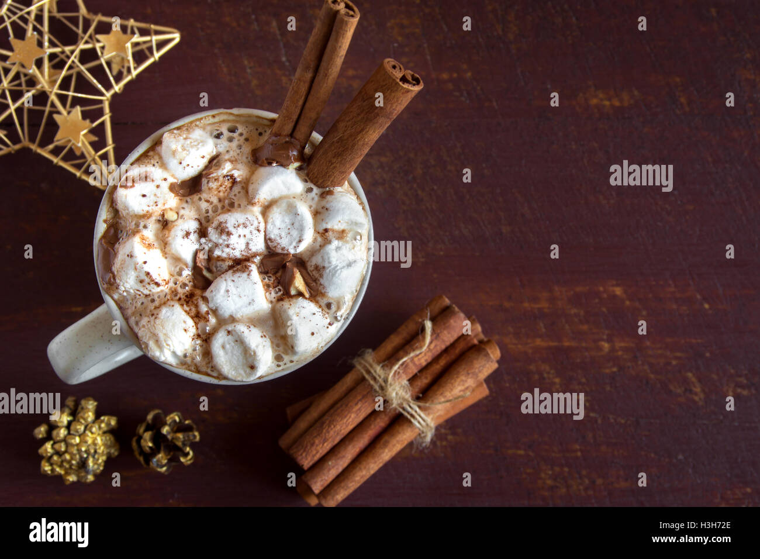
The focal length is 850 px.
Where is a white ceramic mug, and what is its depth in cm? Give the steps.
Pixel: (124, 346)
Endpoints: (54, 369), (352, 175)
Size in pixels = √((352 - 54)² + (369 - 175)²) = 356 px
True size ≈ 11.9 cm
Distance from the camera = focal length · true size / size in pixels = 850 · 11.9 / 356 = 28.4 cm
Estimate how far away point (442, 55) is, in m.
0.332
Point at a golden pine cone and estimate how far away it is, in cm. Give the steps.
Pixel: (76, 442)
Endpoints: (56, 475), (96, 402)
Size in pixels = √((96 - 56)² + (475 - 402)²) = 83 px
True size ≈ 3.1 cm
Distance from the camera = focal length · true size / size in pixels = 850 · 3.1 / 83 = 31.7 cm
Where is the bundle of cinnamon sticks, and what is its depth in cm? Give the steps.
Pixel: (382, 432)
Endpoints: (297, 480), (479, 325)
Size in pixels = √((479 - 297)² + (480 - 325)²) = 239 px
True size ≈ 8.8 cm
Distance from the camera = focal length · true size / size in pixels = 850 · 8.8 / 239 = 31.3 cm
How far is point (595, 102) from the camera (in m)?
0.336
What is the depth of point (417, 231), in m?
0.331
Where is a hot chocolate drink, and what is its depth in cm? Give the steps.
Pixel: (230, 253)
Endpoints: (121, 182), (339, 321)
Size in pixels = √((339 - 121)² + (321 - 182)²) = 259 px
True size ≈ 8.2 cm
Distance from the camera = focal length · true size / size in pixels = 850 · 8.2 / 259 = 26.9 cm
